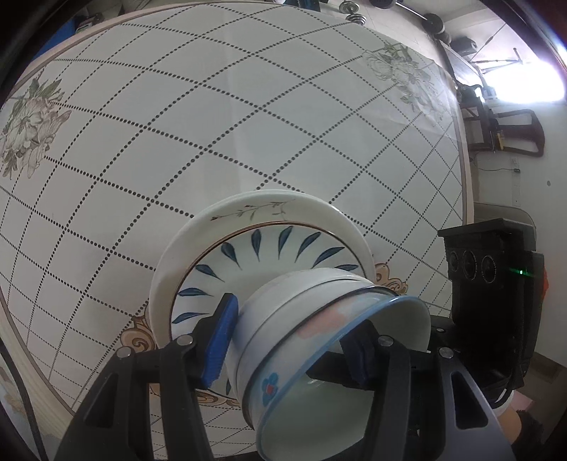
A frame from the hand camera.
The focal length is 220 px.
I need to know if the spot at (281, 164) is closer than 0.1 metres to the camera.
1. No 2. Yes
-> 1.
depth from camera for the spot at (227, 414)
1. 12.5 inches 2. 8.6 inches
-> 2.
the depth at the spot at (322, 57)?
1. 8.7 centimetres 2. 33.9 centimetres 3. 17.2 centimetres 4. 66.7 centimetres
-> 3.
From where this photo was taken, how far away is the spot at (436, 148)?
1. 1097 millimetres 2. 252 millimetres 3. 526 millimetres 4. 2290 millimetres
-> 2.
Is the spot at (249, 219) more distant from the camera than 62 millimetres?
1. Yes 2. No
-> 1.
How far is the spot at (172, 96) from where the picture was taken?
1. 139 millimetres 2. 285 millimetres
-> 1.
